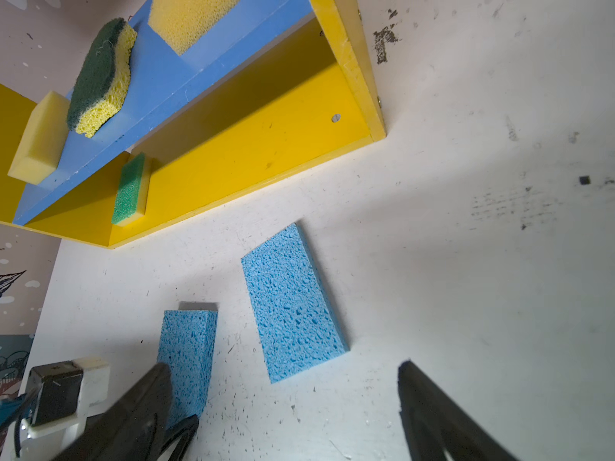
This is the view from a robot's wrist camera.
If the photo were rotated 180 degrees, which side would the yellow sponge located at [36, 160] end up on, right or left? right
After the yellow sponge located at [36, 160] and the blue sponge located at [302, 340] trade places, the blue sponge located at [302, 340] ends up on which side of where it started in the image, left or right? left
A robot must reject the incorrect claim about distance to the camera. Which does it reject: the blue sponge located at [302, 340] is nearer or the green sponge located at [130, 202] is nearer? the green sponge is nearer
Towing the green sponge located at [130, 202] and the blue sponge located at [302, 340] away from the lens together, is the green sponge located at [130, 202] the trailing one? no
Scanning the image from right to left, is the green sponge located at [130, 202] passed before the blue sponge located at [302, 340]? no
